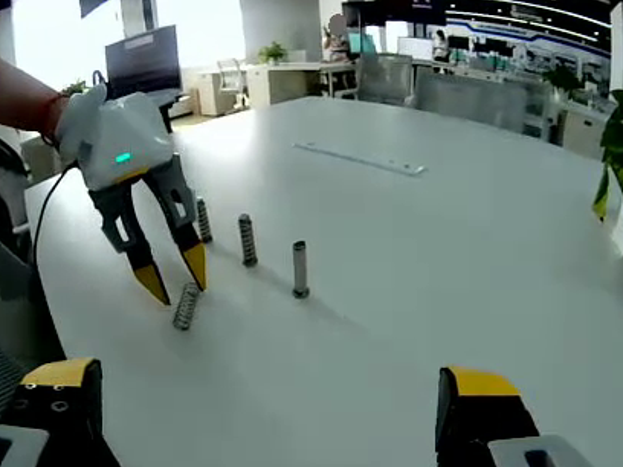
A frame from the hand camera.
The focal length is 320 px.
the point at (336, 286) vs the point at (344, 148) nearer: point at (336, 286)
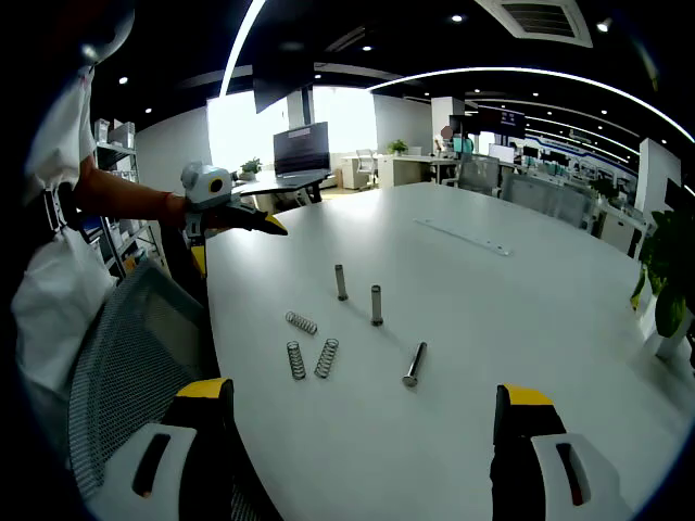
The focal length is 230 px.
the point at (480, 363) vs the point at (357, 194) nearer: point at (480, 363)
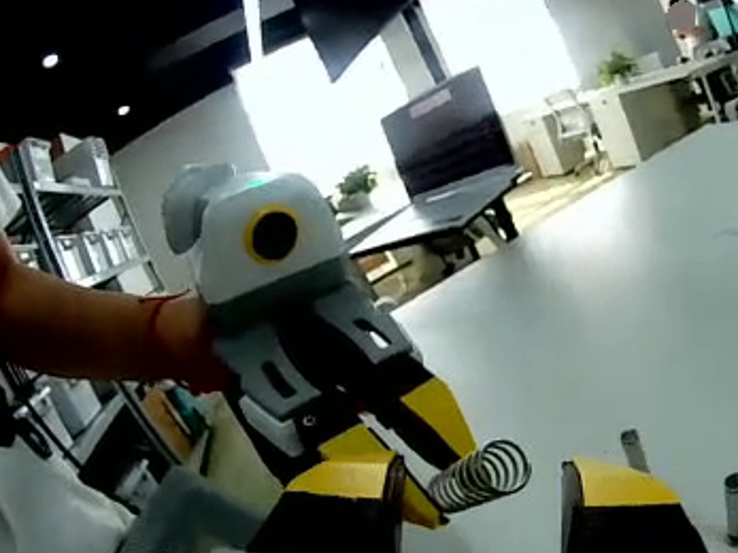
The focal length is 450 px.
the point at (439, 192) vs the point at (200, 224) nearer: point at (200, 224)
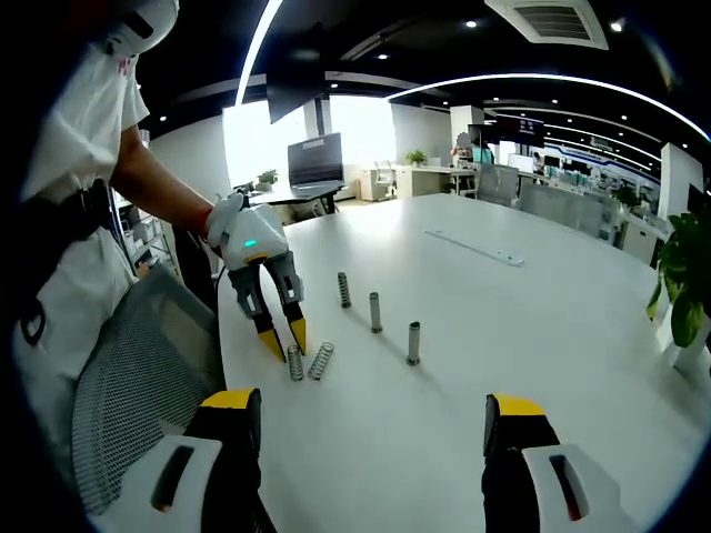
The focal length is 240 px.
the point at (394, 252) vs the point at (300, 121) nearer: point at (394, 252)
